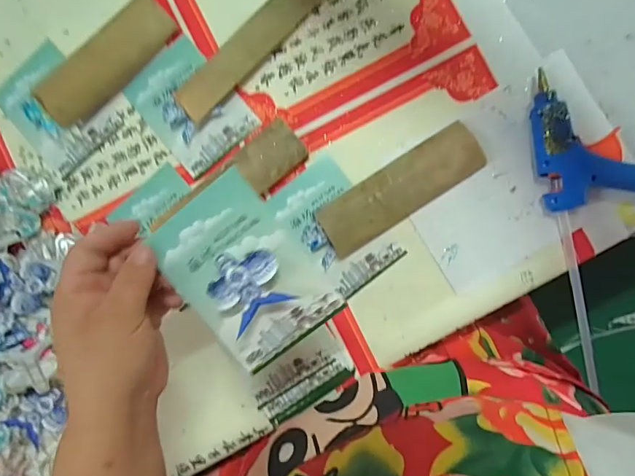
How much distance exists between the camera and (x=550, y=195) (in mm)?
386

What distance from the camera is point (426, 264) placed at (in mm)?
406

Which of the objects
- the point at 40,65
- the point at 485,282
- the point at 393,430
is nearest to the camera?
the point at 393,430

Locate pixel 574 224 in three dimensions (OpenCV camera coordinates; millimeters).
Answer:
(233, -12, 397)

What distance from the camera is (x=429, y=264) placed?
0.405 metres

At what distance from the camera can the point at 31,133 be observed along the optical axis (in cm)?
44.0

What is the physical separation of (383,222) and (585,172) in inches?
6.88

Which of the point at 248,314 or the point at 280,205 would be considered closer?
the point at 248,314

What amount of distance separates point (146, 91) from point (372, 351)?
339mm

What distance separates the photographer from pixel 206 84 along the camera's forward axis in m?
0.413

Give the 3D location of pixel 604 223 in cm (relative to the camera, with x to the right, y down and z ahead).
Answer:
(25.7, -1.3, 39.5)

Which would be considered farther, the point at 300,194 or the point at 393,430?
the point at 300,194

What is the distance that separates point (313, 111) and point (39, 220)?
296mm

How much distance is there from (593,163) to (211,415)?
412 millimetres

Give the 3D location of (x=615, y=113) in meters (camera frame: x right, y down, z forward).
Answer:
(0.271, -0.113, 0.401)

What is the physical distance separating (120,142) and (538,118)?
398mm

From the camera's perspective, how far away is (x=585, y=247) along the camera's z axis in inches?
15.45

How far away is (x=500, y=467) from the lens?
8.31 inches

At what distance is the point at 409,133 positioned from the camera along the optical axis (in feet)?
1.367

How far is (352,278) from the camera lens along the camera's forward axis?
1.343ft

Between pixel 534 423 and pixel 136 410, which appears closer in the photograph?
pixel 534 423

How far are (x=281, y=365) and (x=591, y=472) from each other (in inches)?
10.20

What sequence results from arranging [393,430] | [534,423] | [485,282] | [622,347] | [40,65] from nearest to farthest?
1. [534,423]
2. [393,430]
3. [485,282]
4. [40,65]
5. [622,347]
